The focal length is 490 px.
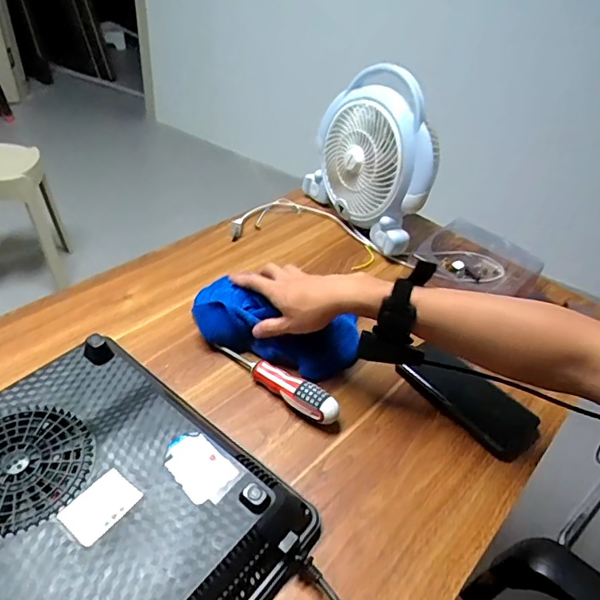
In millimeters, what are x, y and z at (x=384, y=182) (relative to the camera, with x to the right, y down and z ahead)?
(132, -184, 762)

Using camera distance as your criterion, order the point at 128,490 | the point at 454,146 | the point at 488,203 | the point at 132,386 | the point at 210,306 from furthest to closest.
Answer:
the point at 488,203
the point at 454,146
the point at 210,306
the point at 132,386
the point at 128,490

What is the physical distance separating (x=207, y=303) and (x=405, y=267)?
1.110 feet

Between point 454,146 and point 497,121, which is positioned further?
point 454,146

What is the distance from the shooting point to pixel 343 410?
563mm

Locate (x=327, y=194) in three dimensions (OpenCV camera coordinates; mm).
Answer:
(50, -192, 886)

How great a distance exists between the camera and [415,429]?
0.550m

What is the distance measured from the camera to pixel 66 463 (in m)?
0.434

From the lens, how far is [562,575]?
536 mm

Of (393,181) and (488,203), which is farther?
(488,203)

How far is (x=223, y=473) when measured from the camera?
0.435 metres

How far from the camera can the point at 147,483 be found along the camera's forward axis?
0.422 meters

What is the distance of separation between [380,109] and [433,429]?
0.484 m

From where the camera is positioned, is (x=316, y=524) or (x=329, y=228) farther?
(x=329, y=228)

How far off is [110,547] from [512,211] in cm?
89.8

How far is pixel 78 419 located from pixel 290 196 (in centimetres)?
58.7

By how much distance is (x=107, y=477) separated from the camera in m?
0.425

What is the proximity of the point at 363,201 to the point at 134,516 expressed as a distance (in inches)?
22.98

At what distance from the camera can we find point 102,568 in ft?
1.215

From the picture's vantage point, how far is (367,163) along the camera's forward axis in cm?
76.6

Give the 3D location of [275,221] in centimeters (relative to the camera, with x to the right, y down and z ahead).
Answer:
(-4.3, -14.0, 86.4)

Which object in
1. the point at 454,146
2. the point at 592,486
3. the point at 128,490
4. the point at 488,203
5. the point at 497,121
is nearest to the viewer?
the point at 128,490

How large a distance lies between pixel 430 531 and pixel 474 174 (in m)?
0.634
